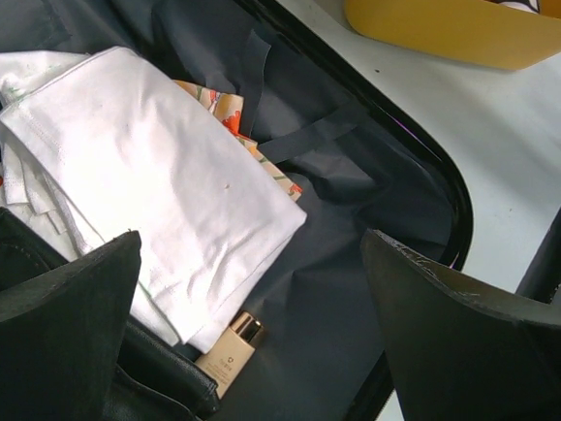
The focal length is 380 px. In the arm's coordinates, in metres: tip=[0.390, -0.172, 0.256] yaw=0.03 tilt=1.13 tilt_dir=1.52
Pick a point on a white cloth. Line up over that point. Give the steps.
White cloth: at (131, 154)
Going straight down, the gripper lands at: (217, 260)
Offset right in the picture ≈ -0.078 m
Offset up in the picture ≈ 0.088 m
Picture right, in the arm's axes = (cos(yaw), sin(yaw)) = (cos(0.03), sin(0.03)) = (1.000, 0.030)
Picture up, in the arm's axes = (-sin(yaw), cos(yaw)) = (-0.030, 1.000)
Move = offset right × picture right + offset up × picture up = -0.078 × (1.000, 0.030) + 0.088 × (-0.030, 1.000) = (-0.081, 0.086) m
Goal = tip + move = (0.390, -0.172) + (-0.081, 0.086) = (0.309, -0.086) m
Length of the move = √((-0.081)² + 0.086²) = 0.118 m
Lined up already (within 0.02 m)? 0.118 ≥ 0.02, so no
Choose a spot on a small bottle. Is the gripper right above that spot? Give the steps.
Small bottle: at (233, 350)
Going straight down, the gripper lands at: (217, 260)
Offset right in the picture ≈ 0.017 m
Offset up in the picture ≈ -0.080 m
Picture right, in the arm's axes = (cos(yaw), sin(yaw)) = (cos(0.03), sin(0.03)) = (1.000, 0.030)
Picture up, in the arm's axes = (-sin(yaw), cos(yaw)) = (-0.030, 1.000)
Move = offset right × picture right + offset up × picture up = 0.017 × (1.000, 0.030) + (-0.080) × (-0.030, 1.000) = (0.019, -0.079) m
Goal = tip + move = (0.390, -0.172) + (0.019, -0.079) = (0.409, -0.251) m
Length of the move = √(0.019² + (-0.079)²) = 0.081 m
Lined up (within 0.02 m)? 0.081 ≥ 0.02, so no
